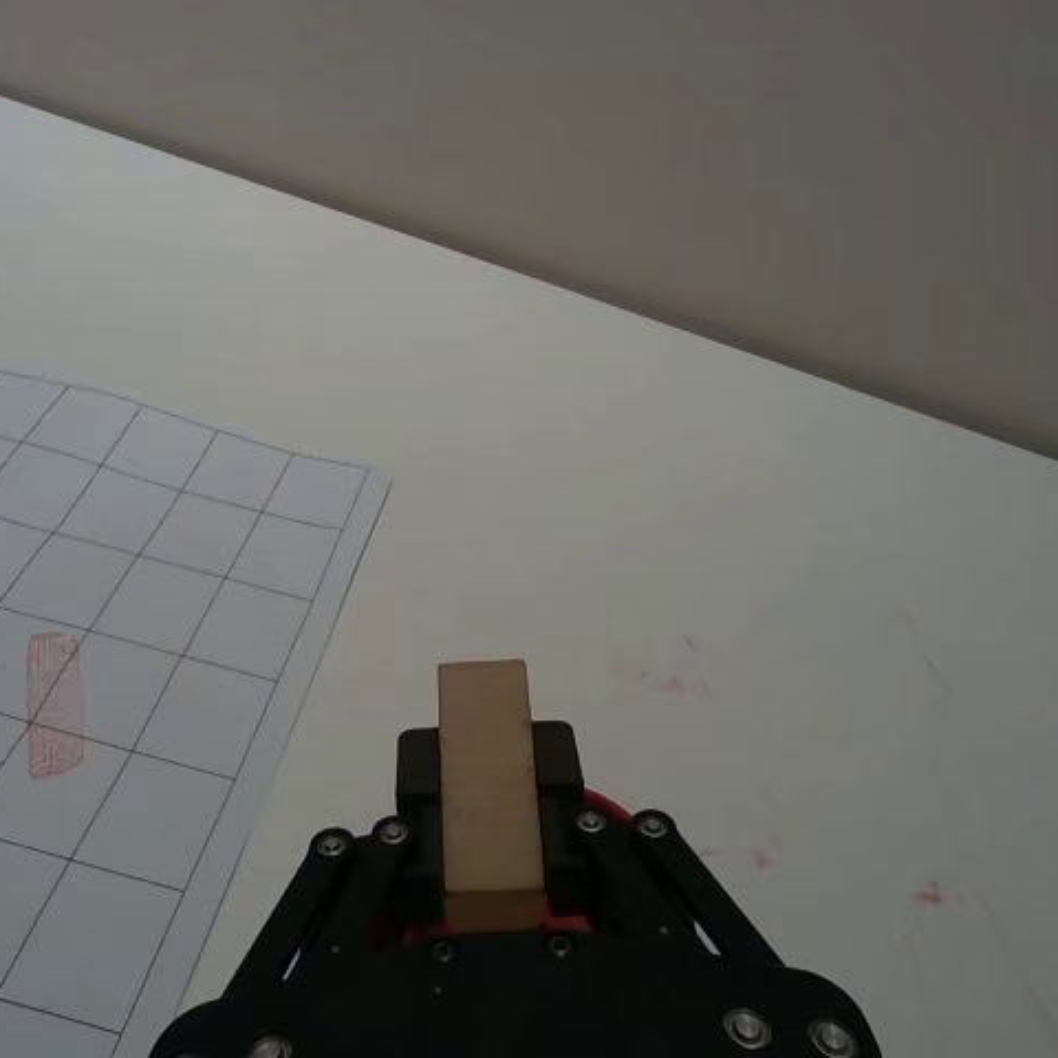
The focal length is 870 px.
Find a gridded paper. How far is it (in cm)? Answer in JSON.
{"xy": [27, 574], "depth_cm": 24.3}
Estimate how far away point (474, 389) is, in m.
0.319
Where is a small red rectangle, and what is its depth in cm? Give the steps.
Pixel: (49, 708)
Edge pixels: (28, 707), (85, 704)
Size in pixels = sqrt((85 - 28)^2 + (707 - 704)^2) = 57 px
Physical size ≈ 1.4 cm
Distance = focal length * physical size / size in pixels = 870 * 1.4 / 57 = 21.4 cm
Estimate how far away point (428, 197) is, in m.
0.386
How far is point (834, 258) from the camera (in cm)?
35.4
